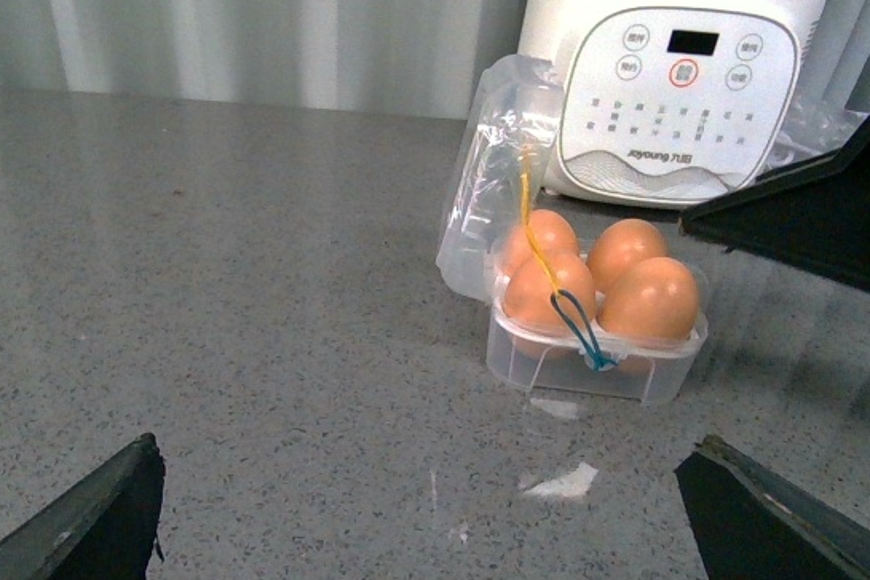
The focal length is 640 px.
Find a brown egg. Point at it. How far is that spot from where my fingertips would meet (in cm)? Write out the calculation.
Where the fingertips would meet: pixel (420, 458), depth ≈ 10.2 cm
Brown egg: pixel (650, 302), depth ≈ 29.0 cm
Ahead = object depth - fingertip depth = 29.0 - 10.2 = 18.8 cm
Right of the fingertips ≈ 12.2 cm
Down from the fingertips ≈ -3.1 cm
Distance = √(ahead² + right² + down²) = √(18.8² + 12.2² + (-3.1)²) = 22.6 cm
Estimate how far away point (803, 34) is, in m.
0.43
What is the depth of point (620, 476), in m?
0.27
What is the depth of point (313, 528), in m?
0.24
